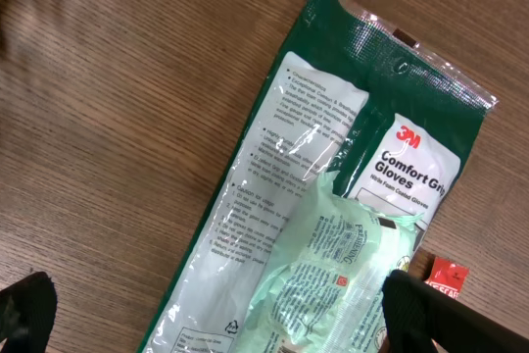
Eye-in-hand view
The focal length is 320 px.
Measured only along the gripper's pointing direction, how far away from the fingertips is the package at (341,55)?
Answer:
121 mm ahead.
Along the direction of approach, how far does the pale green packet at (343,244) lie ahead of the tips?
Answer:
Around 51 mm to go.
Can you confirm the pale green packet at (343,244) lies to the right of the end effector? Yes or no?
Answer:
yes
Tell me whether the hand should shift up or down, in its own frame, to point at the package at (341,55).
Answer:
To aim directly at the package at (341,55), the end effector must shift, in its own frame, up.
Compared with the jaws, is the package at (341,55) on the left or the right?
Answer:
Pretty sure it's right.
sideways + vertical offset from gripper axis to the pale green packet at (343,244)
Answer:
It's 58 mm to the right and 23 mm down in the gripper's frame.
